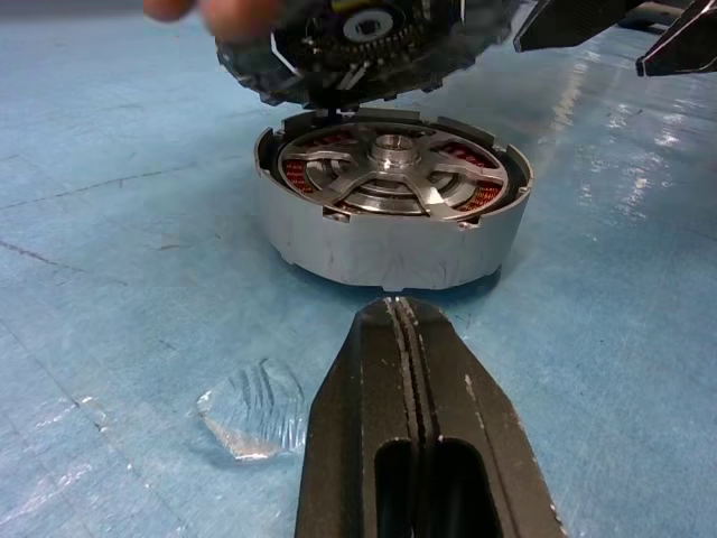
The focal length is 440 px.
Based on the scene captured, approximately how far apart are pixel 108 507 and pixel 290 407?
0.04 metres

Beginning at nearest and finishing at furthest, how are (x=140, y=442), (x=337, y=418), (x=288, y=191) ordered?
(x=337, y=418) → (x=140, y=442) → (x=288, y=191)

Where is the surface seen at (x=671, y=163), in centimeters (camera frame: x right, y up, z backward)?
(18.2, 6.5, -25.4)

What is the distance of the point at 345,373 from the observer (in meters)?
0.08

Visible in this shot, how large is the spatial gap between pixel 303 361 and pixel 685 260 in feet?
0.52

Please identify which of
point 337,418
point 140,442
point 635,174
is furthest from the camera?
point 635,174

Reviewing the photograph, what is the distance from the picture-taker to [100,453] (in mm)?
93

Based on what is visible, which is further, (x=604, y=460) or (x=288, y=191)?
(x=288, y=191)

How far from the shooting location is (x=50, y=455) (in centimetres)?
9.2

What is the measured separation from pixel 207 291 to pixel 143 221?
0.05m

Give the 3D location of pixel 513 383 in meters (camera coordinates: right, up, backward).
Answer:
(0.041, -0.029, -0.117)

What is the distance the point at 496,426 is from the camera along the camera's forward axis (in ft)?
0.21

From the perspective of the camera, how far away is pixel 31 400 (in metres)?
0.10

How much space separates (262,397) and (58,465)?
0.04 metres

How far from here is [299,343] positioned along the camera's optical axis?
0.12 meters

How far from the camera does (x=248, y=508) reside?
87mm

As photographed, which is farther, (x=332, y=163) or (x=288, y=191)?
(x=332, y=163)

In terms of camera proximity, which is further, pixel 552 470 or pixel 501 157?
pixel 501 157

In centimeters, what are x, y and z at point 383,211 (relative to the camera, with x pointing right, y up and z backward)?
(0.7, 1.8, -12.9)

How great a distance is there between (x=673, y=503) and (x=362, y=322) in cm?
7.9

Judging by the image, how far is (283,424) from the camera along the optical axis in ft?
0.34

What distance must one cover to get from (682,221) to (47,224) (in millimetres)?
263

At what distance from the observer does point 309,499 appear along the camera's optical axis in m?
0.05
